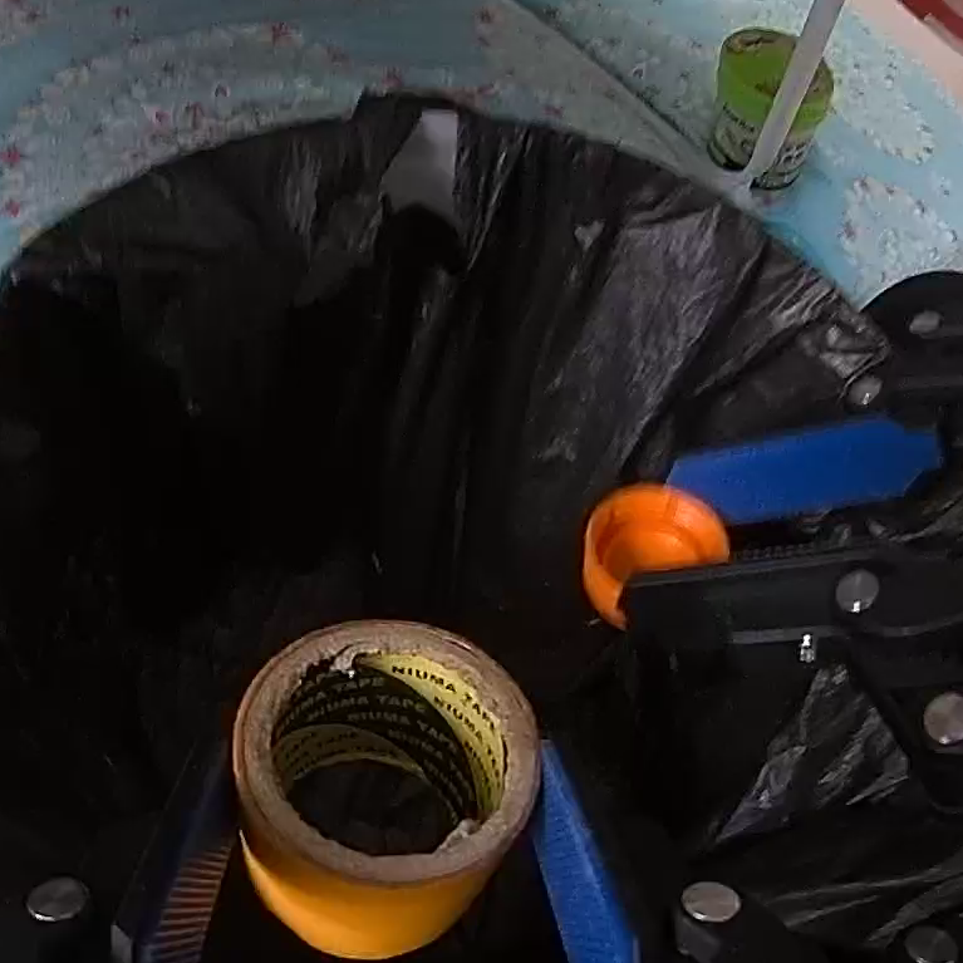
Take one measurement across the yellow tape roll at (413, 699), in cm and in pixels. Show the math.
Real span ≈ 4.4 cm
Edges: (238, 806), (537, 770)
Apparent span = √((537 - 238)² + (806 - 770)²) = 301 px
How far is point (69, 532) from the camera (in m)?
0.13
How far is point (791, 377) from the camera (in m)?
0.16
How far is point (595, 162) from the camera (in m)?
0.14
